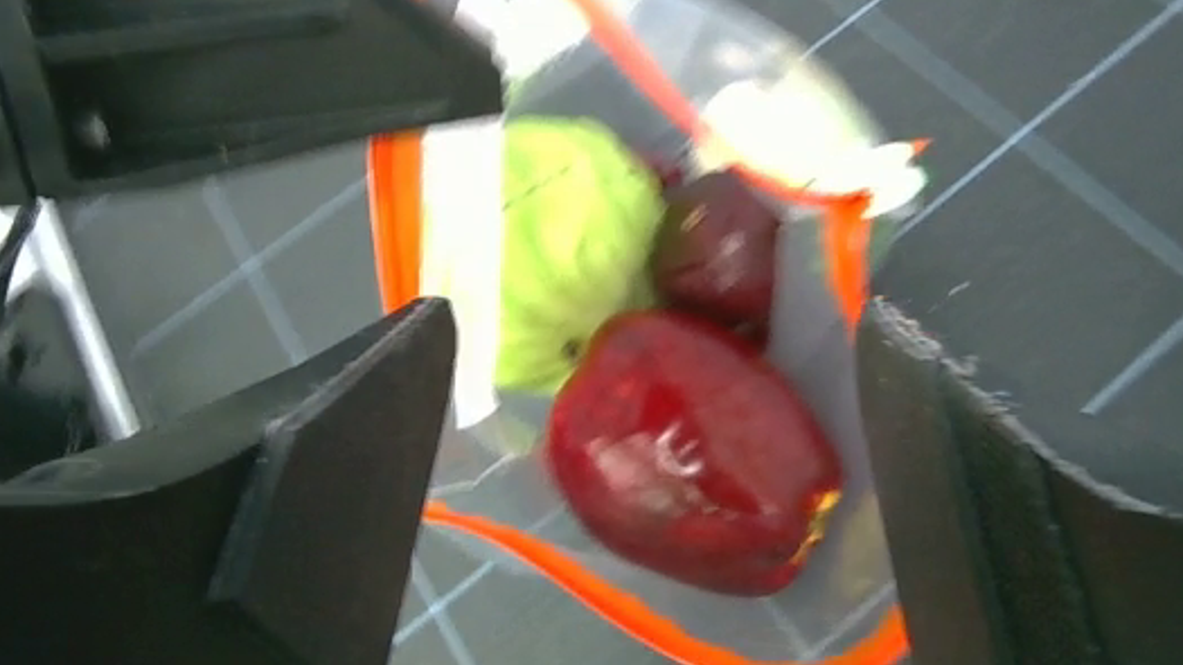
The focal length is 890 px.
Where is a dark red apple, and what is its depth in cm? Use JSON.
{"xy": [690, 458], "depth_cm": 22.7}
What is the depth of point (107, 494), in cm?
6.4
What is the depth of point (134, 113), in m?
0.14
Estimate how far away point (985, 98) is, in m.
0.41
